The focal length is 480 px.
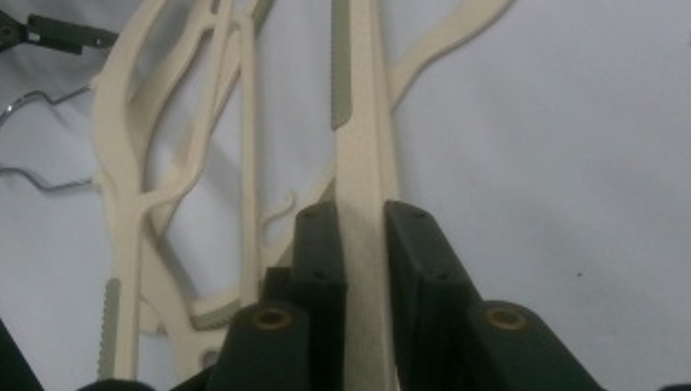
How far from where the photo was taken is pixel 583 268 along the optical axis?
0.572ft

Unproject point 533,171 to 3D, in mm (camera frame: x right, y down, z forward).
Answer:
(72, -9, 189)

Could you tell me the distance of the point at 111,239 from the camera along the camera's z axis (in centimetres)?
19.4

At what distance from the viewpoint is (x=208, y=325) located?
181mm

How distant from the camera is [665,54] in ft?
0.656

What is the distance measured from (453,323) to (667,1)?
204 millimetres

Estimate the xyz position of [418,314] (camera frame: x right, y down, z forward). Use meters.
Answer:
(0.011, 0.019, 0.076)

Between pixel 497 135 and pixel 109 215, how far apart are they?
0.539ft

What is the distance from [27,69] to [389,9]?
0.190 m

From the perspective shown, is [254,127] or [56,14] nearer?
[254,127]

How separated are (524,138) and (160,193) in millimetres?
152

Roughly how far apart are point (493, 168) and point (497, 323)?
5.18 inches

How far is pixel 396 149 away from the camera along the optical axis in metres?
0.199

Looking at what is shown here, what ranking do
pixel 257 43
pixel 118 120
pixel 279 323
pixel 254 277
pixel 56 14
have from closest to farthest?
pixel 279 323 < pixel 254 277 < pixel 118 120 < pixel 257 43 < pixel 56 14

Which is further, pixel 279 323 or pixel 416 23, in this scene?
pixel 416 23

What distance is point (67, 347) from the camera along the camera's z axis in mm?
188

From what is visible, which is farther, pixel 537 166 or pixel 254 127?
pixel 254 127

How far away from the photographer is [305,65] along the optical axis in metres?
0.220

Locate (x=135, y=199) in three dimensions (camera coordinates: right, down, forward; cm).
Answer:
(-8.8, 0.2, 19.7)

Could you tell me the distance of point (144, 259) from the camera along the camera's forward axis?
0.629 ft

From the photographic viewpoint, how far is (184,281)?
191 mm

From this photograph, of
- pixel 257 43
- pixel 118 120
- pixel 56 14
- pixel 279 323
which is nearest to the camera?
pixel 279 323

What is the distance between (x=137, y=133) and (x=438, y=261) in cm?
17.7
